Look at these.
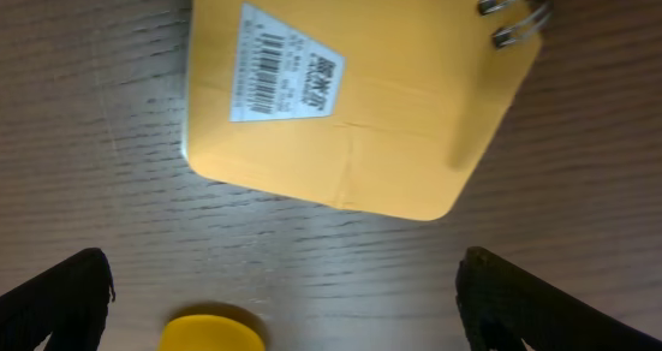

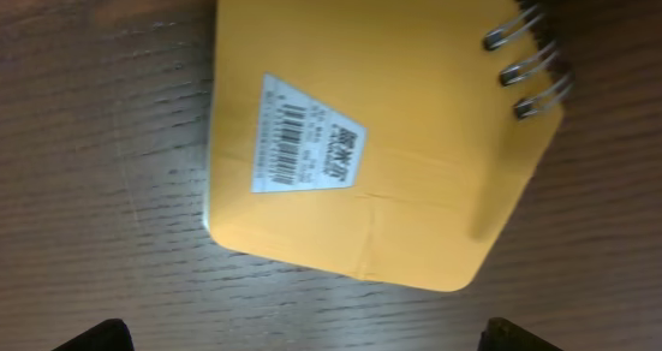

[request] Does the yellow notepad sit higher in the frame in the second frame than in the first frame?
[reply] no
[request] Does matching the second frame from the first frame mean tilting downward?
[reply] no
